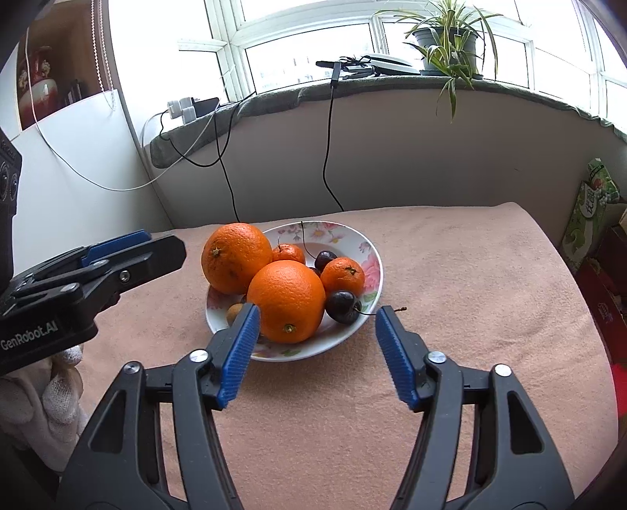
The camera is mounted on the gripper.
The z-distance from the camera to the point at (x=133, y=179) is 19 inches.
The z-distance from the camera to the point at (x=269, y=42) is 34 inches.
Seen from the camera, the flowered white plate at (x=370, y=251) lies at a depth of 9 inches.
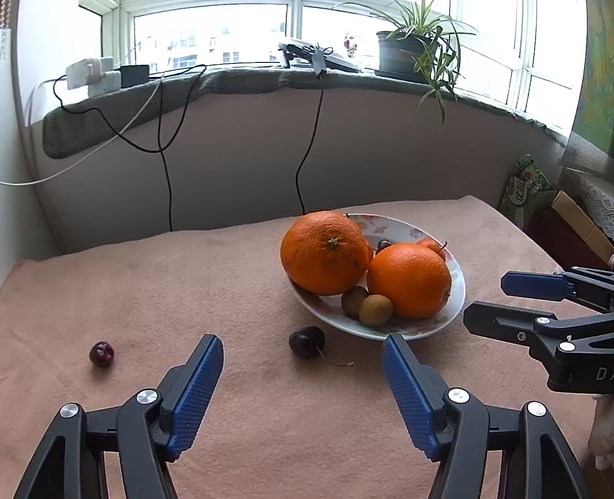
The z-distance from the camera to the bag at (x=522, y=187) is 27 inches.
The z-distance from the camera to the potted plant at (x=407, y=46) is 18 inches.
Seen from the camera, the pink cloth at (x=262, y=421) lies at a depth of 7 inches.
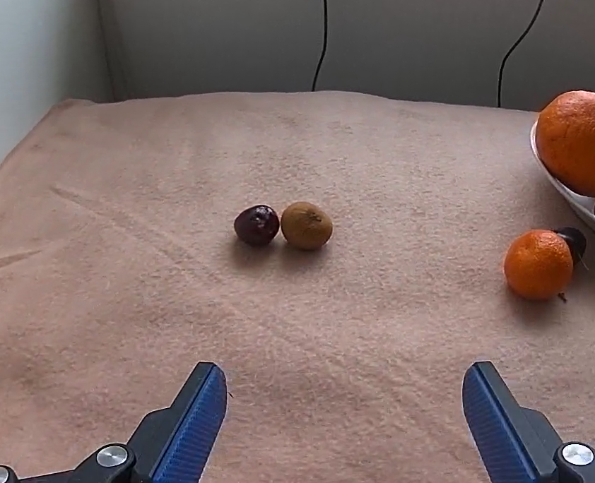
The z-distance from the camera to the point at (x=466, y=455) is 6 inches.
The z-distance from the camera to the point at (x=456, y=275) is 9 inches.
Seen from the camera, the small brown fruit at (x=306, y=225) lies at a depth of 9 inches.
